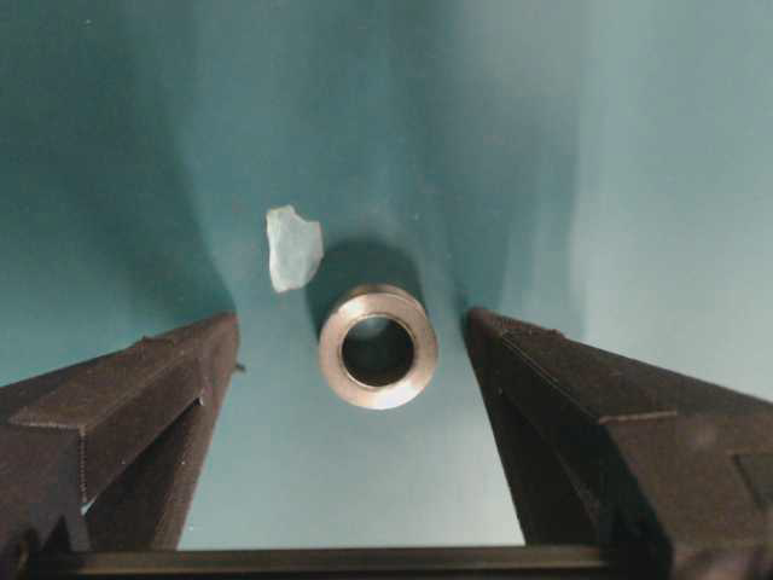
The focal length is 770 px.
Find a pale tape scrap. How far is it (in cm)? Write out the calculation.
Position in the image: (295, 248)
Edges: (292, 206), (298, 288)
Size in pixels = √((298 − 292)² + (288 − 206)²) = 82 px
Actual size ≈ 1.6 cm
Depth = focal length × actual size / size in pixels = 770 × 1.6 / 82 = 15.0 cm
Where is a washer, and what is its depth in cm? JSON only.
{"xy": [376, 346], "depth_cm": 15.1}
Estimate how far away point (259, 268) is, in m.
0.145
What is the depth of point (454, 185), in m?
0.143
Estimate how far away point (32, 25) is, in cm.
13.4
